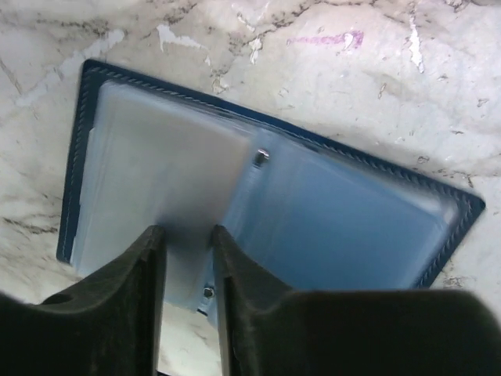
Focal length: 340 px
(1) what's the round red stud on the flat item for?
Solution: no red stud, they're metallic
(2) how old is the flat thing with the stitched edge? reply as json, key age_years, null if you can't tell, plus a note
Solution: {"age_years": null, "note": "can't tell age from a photo"}
(3) Checking: how far is the card holder at 337,227 from my camera right now in cm?
Solution: 14.4cm
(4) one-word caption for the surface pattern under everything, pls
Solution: Marbled
